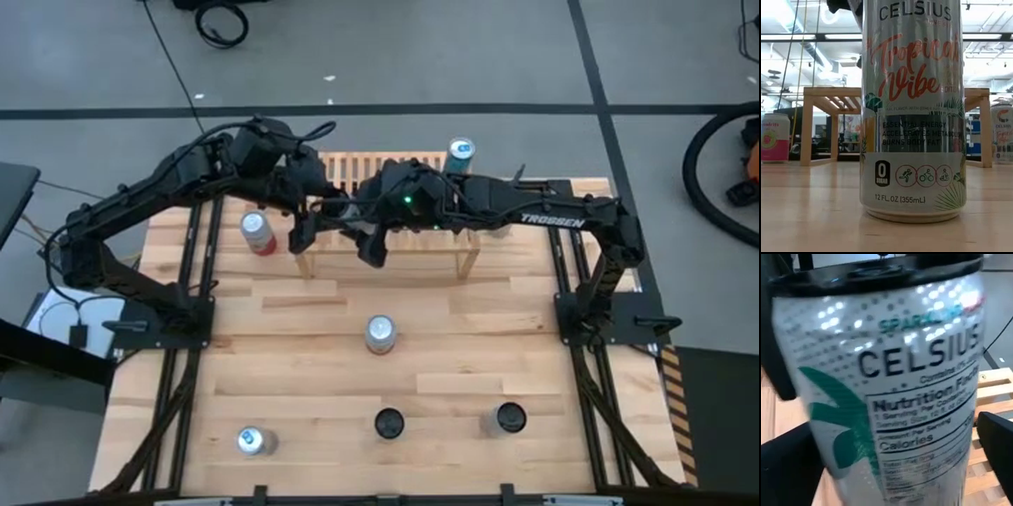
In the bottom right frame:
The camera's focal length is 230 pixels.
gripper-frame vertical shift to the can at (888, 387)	36mm up
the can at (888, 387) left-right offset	10mm left
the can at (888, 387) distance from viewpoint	53mm
